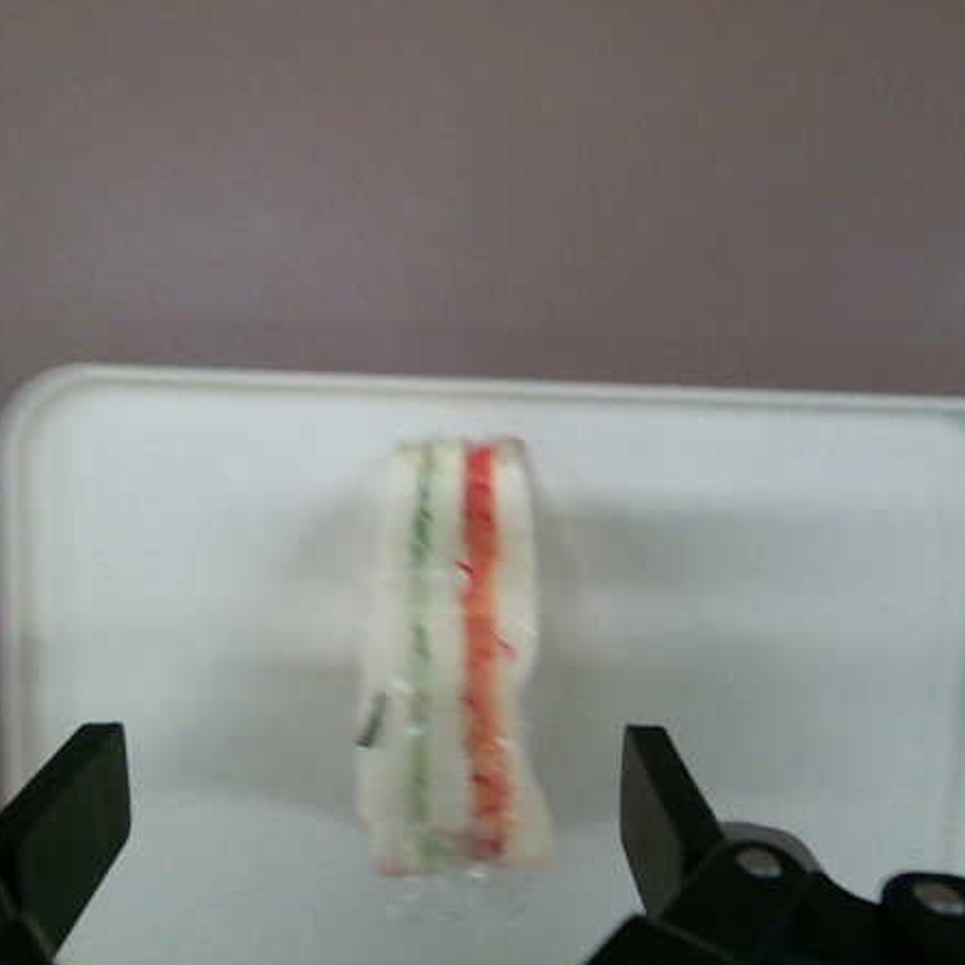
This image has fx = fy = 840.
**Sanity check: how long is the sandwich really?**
It's about 15 cm long.

